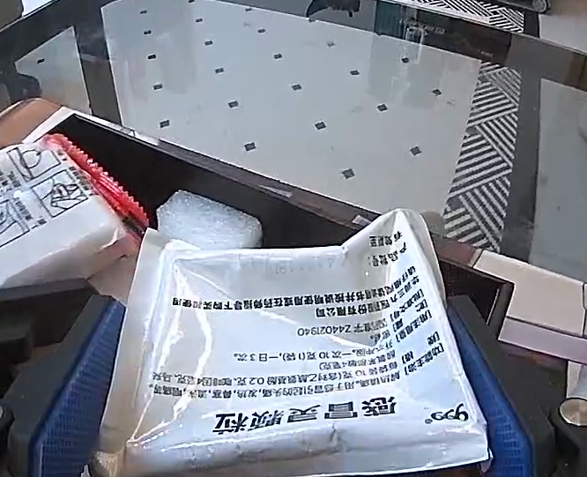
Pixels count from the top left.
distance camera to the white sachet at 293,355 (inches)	4.4
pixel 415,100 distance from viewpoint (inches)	15.0
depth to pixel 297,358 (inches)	4.4
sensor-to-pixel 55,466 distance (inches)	3.0
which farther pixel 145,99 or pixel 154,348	pixel 145,99
